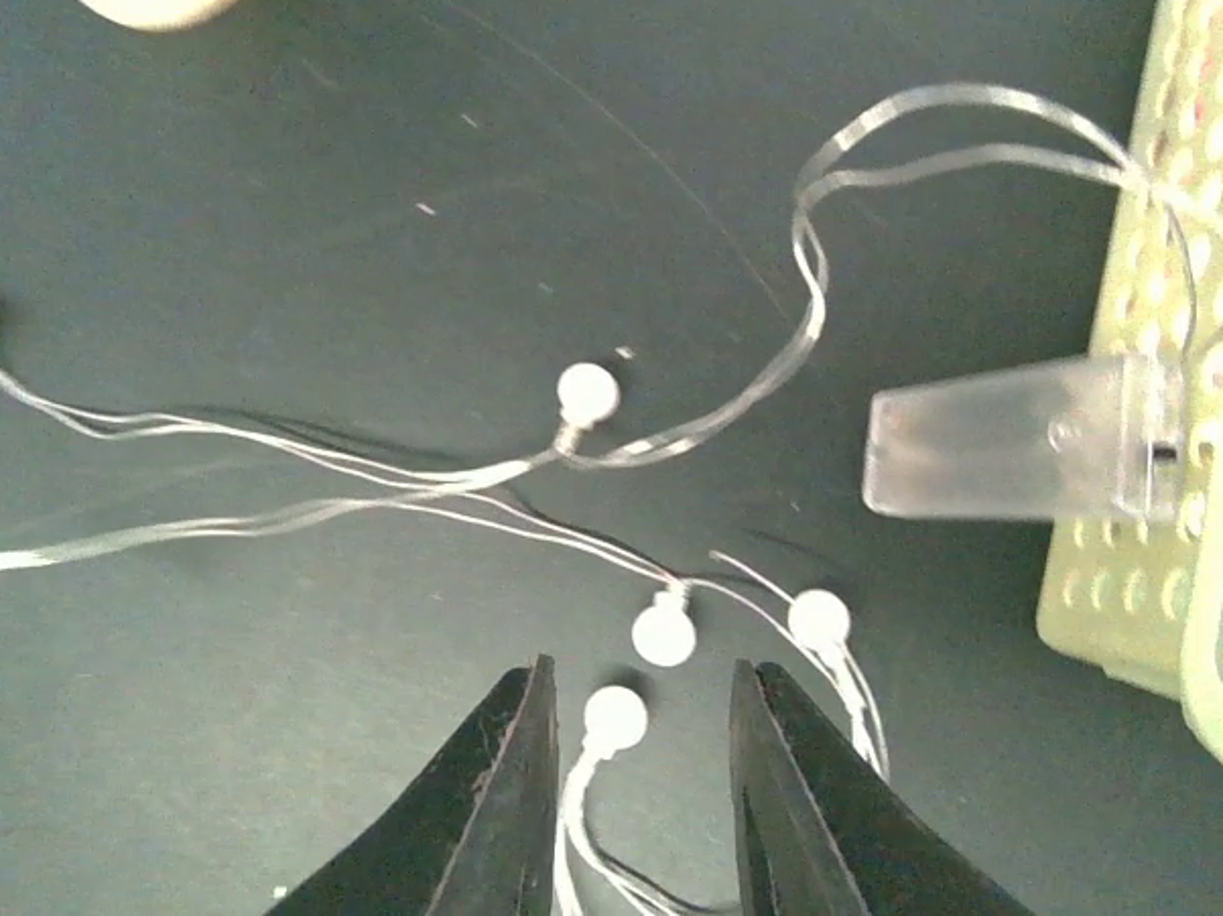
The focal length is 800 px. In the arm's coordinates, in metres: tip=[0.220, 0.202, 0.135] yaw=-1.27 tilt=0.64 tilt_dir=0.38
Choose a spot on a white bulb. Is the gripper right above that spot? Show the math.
White bulb: at (590, 388)
Spot straight below the gripper: (665, 635)
Error right in the picture ≈ -0.021 m
Error up in the picture ≈ 0.069 m
Picture right, in the arm's axes = (cos(yaw), sin(yaw)) = (cos(-1.27), sin(-1.27)) = (0.296, -0.955)
Picture up, in the arm's axes = (-sin(yaw), cos(yaw)) = (0.955, 0.296)
Move = error right * picture right + error up * picture up = -0.021 * (0.296, -0.955) + 0.069 * (0.955, 0.296) = (0.060, 0.040) m
Goal = tip + move = (0.220, 0.202) + (0.060, 0.040) = (0.280, 0.242) m
Length of the move = sqrt(0.060^2 + 0.040^2) = 0.072 m
Lined up (within 0.02 m)? 0.072 >= 0.02, so no
